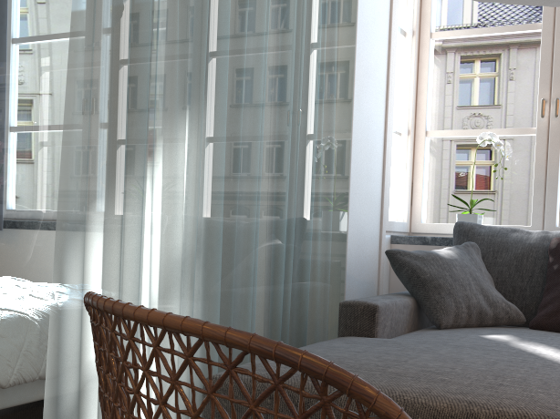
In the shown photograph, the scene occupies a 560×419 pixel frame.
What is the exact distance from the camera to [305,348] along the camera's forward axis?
255cm

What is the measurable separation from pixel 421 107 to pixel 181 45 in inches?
93.6

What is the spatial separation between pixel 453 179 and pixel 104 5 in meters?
61.9

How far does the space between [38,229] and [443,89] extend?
6315 cm

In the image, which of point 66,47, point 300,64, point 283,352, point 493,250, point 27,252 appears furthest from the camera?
point 493,250

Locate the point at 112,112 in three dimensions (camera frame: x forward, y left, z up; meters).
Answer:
(2.08, 0.43, 0.25)

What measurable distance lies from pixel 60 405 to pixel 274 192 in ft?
4.23

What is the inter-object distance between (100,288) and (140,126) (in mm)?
460

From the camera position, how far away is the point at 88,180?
2.00 meters

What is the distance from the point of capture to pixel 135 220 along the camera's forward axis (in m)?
2.18

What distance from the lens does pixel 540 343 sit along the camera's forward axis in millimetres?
2868

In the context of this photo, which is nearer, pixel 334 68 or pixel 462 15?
pixel 334 68

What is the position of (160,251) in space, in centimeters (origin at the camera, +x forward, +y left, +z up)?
(229, 34, -12)

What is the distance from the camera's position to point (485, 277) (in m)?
3.49

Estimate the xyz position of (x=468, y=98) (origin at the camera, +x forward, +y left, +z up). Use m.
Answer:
(61.97, -14.00, 8.20)

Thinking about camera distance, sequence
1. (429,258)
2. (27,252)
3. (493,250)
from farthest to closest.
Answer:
1. (493,250)
2. (429,258)
3. (27,252)

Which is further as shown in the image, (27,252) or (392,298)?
(392,298)

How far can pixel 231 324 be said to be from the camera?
2.68 metres

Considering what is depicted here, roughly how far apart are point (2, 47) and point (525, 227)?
3152 millimetres

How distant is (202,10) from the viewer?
2.47 meters

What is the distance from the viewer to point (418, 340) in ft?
9.31

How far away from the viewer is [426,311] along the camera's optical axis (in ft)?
10.8

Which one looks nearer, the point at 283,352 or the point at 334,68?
the point at 283,352
